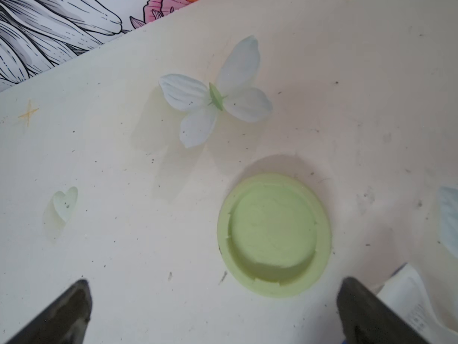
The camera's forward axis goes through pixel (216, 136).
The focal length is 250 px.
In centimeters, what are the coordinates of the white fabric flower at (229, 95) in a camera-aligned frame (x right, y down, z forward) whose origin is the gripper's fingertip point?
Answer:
(1.3, -9.4, 13.5)
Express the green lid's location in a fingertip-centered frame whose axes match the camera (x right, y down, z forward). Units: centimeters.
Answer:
(4.5, 0.6, 9.3)
